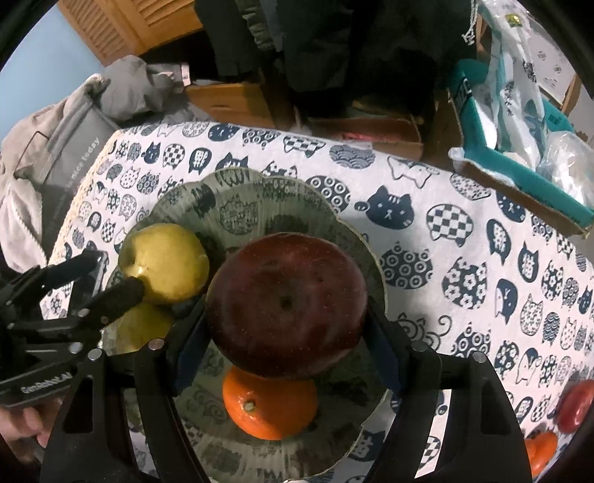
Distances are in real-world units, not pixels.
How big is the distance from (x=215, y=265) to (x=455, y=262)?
0.200m

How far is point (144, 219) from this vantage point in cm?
18.7

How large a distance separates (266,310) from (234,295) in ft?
0.048

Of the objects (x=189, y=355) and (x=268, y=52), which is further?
(x=268, y=52)

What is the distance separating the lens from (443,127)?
0.308 metres

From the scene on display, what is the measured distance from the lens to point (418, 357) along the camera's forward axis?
0.064m

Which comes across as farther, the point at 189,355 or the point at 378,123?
the point at 378,123

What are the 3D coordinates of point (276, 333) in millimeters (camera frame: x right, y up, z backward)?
(-4, -36, -84)

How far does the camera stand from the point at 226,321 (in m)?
0.087

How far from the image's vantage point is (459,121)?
238 mm

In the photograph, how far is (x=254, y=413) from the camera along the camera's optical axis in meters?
0.101

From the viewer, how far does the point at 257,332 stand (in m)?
0.084

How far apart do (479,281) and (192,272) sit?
0.208 meters

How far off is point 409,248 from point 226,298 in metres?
0.134

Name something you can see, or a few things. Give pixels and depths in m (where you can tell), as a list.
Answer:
- red fruit (575, 407)
- dark red apple (288, 305): 0.087 m
- grey jacket (74, 123)
- patterned glass plate (238, 193)
- orange (269, 407): 0.102 m

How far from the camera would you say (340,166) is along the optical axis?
0.185 meters

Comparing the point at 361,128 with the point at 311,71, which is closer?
the point at 311,71

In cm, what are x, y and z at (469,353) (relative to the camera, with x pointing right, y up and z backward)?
(12.8, -7.9, -10.7)
